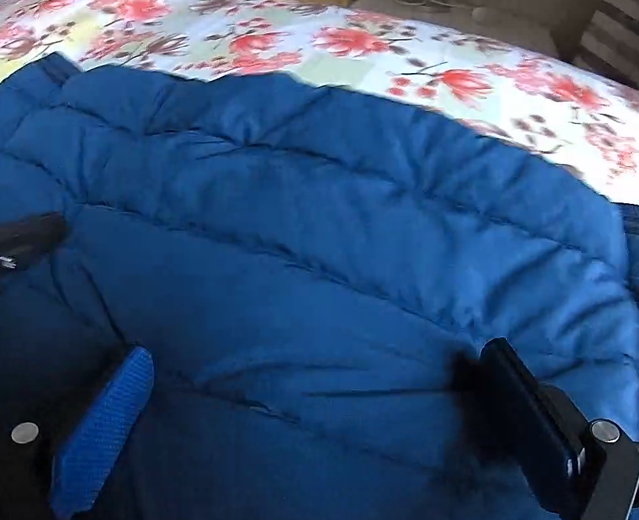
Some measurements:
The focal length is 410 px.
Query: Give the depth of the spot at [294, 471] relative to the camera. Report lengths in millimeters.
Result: 96 millimeters
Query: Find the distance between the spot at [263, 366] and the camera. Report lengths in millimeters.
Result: 113 millimeters
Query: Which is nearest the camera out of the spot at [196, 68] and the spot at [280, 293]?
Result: the spot at [280, 293]
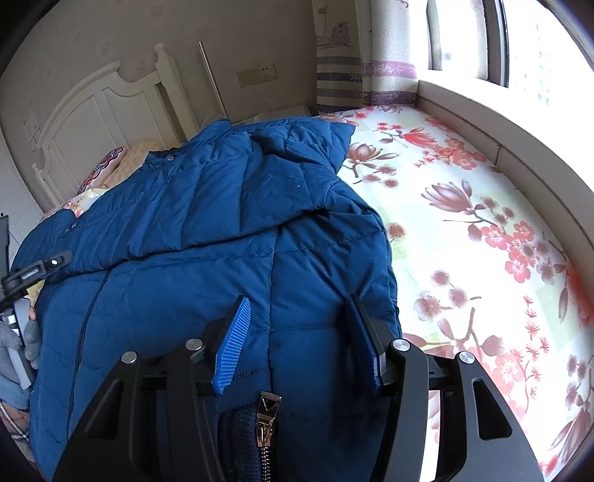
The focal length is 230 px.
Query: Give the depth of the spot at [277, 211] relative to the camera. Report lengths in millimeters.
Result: 153 millimeters
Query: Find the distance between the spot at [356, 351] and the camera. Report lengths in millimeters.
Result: 88 millimeters
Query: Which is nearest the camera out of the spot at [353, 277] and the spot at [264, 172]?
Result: the spot at [353, 277]
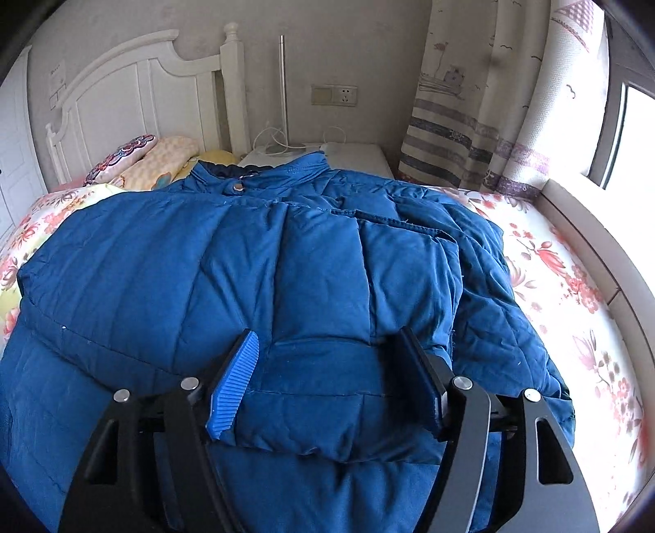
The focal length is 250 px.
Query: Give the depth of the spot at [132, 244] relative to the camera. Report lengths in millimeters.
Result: 138 millimeters
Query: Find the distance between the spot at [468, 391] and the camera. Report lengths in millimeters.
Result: 65 millimeters
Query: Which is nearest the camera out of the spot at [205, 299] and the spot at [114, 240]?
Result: the spot at [205, 299]
